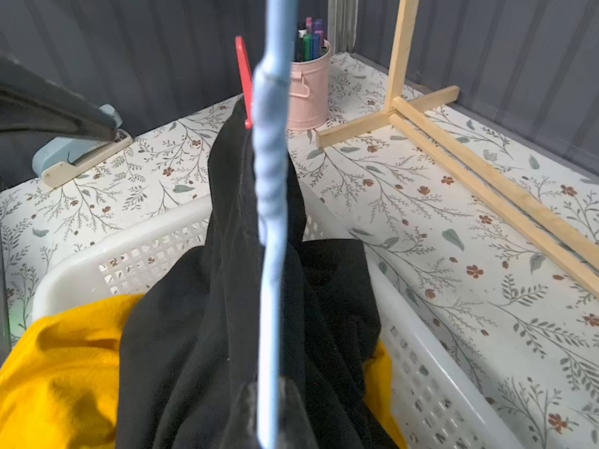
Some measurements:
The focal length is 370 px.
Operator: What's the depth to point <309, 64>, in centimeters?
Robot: About 52.4 cm.
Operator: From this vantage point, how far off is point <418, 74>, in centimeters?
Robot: About 71.6 cm.
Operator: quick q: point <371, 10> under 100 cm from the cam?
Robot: Yep.
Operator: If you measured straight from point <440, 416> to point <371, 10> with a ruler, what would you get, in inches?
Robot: About 28.0 in.
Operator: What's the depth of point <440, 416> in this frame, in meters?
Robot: About 0.269 m.
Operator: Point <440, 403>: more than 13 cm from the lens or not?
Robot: Yep.
